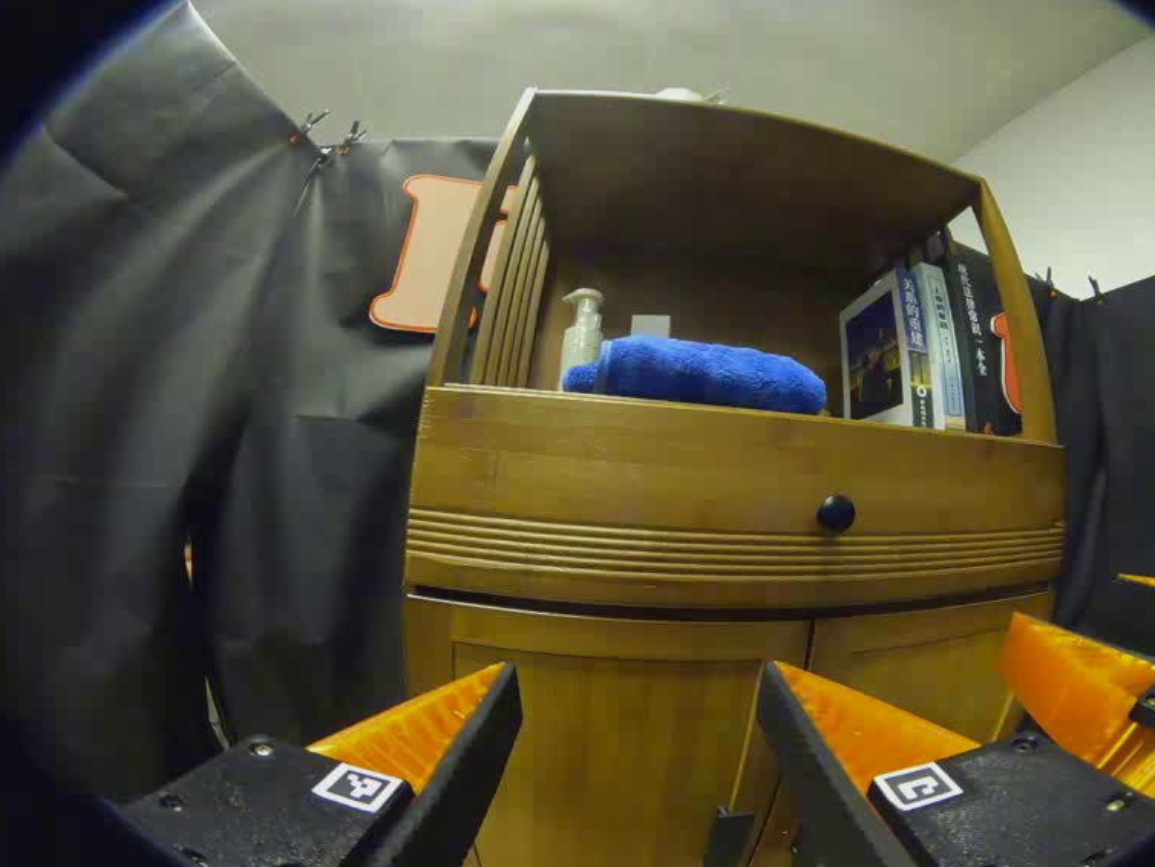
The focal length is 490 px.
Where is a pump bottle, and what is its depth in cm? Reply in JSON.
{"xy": [581, 334], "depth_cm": 55.8}
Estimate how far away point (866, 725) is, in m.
0.096
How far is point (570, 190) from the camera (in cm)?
58.9
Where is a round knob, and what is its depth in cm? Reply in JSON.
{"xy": [835, 512], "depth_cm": 28.8}
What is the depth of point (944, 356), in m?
0.459
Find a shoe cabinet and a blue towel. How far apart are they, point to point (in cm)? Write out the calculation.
Shoe cabinet: at (720, 500), depth ≈ 29.4 cm
Blue towel: at (697, 374), depth ≈ 33.8 cm
Offset across the image ≈ 9.4 cm
Depth offset = 33.8 − 29.4 = 4.4 cm
Total distance = √(offset across the image² + depth offset²) = √(9.4² + 4.4²) = 10.4 cm
